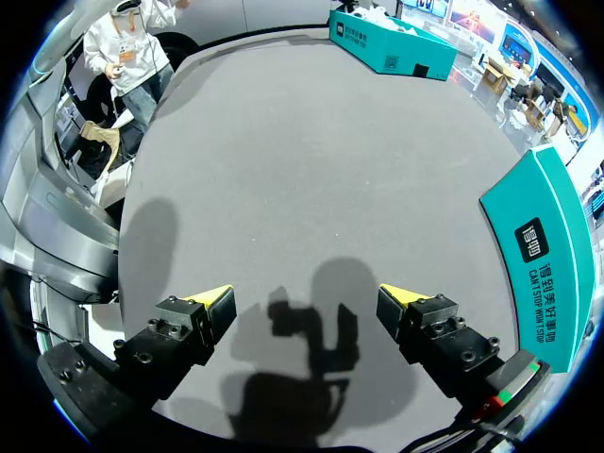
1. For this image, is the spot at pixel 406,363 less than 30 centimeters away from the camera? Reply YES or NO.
YES
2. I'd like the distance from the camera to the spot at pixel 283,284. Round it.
21 centimeters
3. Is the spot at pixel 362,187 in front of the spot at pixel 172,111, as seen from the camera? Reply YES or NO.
YES
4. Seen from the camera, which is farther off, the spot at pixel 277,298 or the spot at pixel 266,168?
the spot at pixel 266,168
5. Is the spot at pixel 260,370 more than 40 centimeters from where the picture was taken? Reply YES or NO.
NO
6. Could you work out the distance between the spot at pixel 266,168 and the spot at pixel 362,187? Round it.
14 centimeters
